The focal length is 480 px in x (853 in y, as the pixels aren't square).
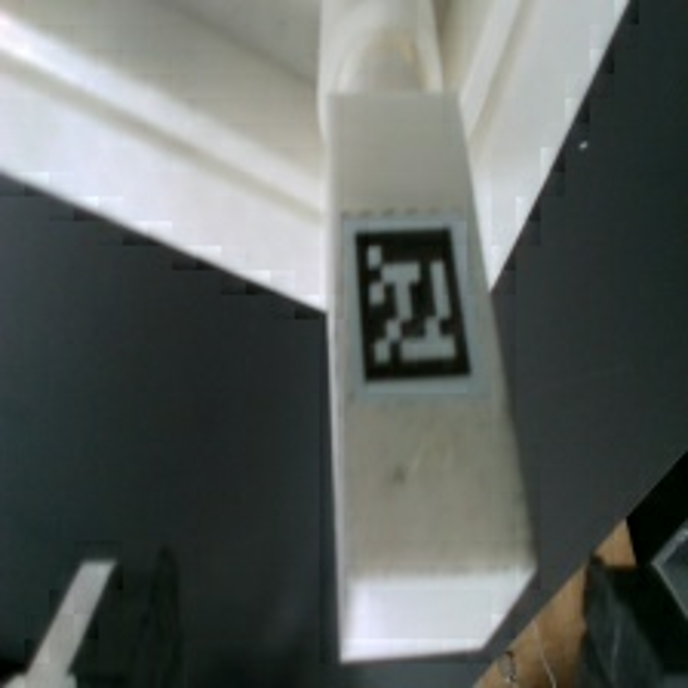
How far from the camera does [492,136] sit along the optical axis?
0.443 ft

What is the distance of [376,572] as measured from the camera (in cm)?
7.7

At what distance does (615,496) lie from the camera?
10.27 inches

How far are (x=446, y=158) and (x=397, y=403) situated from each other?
0.038 metres

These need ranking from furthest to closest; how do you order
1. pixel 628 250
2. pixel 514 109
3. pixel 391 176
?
pixel 628 250 > pixel 514 109 > pixel 391 176

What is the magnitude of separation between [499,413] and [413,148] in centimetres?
4.0

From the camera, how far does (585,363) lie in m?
0.217

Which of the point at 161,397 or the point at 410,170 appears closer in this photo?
the point at 410,170

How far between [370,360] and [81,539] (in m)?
0.254

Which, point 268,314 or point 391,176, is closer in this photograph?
point 391,176

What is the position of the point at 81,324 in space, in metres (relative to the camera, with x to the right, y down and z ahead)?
(-0.113, -0.003, 0.206)

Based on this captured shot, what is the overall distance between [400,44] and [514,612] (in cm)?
25.6

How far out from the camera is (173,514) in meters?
0.268

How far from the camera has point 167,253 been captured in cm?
19.0

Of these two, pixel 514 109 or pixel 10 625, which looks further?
pixel 10 625

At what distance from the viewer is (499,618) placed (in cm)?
8.8

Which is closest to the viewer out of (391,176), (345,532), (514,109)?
(345,532)

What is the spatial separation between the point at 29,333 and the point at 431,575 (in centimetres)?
20.0

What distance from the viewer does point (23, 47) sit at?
0.415ft

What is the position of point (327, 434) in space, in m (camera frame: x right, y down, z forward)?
(-0.011, 0.027, 0.238)

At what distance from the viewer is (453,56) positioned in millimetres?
140

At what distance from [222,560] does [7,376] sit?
0.123m

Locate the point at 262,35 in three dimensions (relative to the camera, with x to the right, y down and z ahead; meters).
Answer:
(-0.027, -0.053, 0.152)
